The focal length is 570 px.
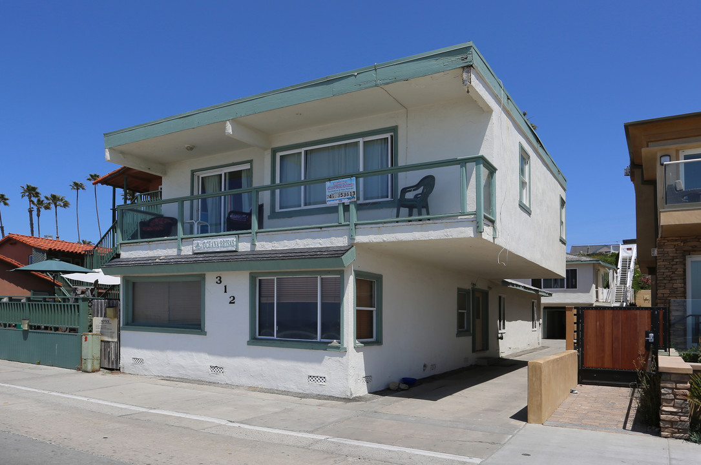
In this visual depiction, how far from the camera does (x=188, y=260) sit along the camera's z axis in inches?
508

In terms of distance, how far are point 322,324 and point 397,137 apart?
14.0ft

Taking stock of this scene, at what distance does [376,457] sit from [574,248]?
73603 mm

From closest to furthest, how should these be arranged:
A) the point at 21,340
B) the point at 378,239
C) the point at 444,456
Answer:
the point at 444,456
the point at 378,239
the point at 21,340

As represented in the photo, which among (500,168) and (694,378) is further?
(500,168)

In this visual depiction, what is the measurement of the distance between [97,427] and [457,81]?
8.36m

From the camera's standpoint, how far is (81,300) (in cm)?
1506

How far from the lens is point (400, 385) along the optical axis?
1206cm

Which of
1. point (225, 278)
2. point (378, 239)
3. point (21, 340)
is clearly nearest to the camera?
point (378, 239)

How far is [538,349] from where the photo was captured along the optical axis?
2642 centimetres

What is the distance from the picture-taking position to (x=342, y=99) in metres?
11.5

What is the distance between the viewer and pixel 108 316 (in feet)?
48.2

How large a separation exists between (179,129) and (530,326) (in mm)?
19398

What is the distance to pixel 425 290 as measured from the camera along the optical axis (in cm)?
1399

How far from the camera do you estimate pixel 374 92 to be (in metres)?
11.1

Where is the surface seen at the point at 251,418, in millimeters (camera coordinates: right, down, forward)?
(-1597, 2991, 9086)

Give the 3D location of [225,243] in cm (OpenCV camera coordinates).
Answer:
(-280, 25, 1265)

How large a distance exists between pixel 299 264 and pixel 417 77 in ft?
13.9

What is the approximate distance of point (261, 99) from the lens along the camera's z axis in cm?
1222

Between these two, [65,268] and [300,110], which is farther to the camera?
[65,268]

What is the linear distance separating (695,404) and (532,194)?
726cm

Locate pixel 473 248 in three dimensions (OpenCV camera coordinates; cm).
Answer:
(241, 32, 1110)

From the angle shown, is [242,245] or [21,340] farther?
[21,340]
